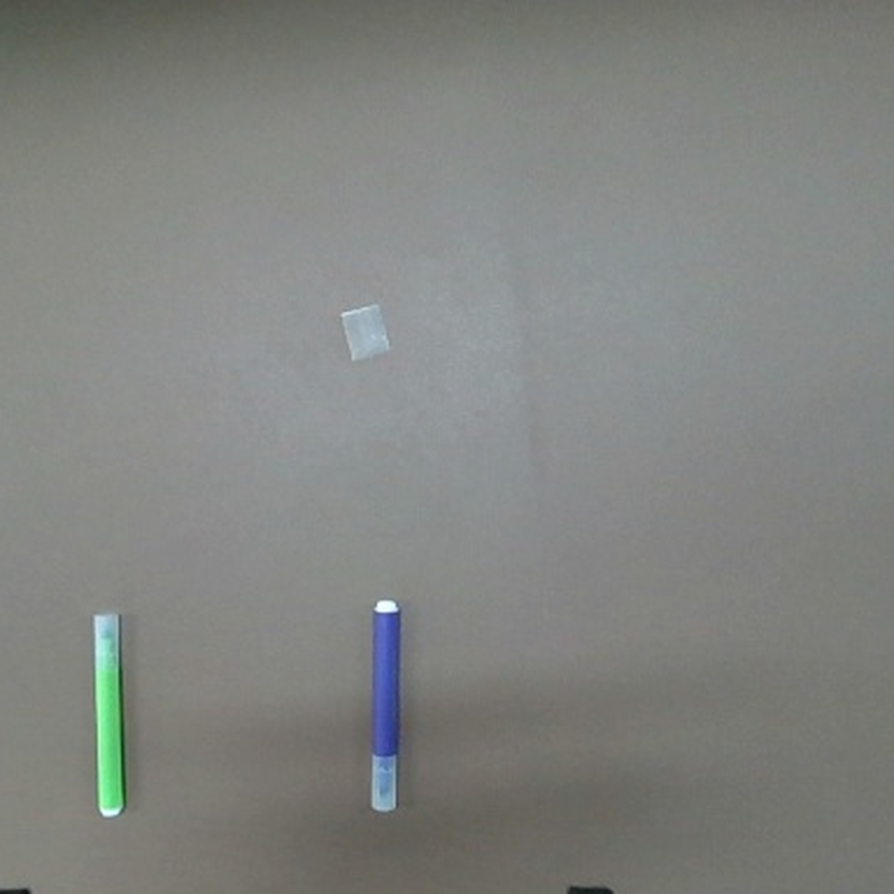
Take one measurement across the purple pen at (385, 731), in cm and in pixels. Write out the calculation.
Real span ≈ 13.4 cm
Edge pixels: (384, 811), (387, 601)
Span in the image = √((387 − 384)² + (811 − 601)²) = 210 px
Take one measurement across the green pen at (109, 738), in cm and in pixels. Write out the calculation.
Real span ≈ 13.0 cm
Edge pixels: (106, 615), (112, 815)
Span in the image = √((112 − 106)² + (815 − 615)²) = 200 px
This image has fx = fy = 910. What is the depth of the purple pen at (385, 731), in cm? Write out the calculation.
Distance from the camera = focal length × real span ÷ span in the image = 910 × 13.4 ÷ 210 = 58.1 cm
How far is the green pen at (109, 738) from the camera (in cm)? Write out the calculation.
Distance from the camera = focal length × real span ÷ span in the image = 910 × 13.0 ÷ 200 = 59.1 cm
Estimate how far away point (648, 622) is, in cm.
54.4
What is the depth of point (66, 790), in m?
0.596
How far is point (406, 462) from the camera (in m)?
0.549
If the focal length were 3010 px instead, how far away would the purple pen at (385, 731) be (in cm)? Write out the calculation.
Distance from the camera = focal length × real span ÷ span in the image = 3010 × 13.4 ÷ 210 = 192.1 cm
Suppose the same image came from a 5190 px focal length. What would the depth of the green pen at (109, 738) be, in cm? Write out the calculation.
Distance from the camera = focal length × real span ÷ span in the image = 5190 × 13.0 ÷ 200 = 337.4 cm
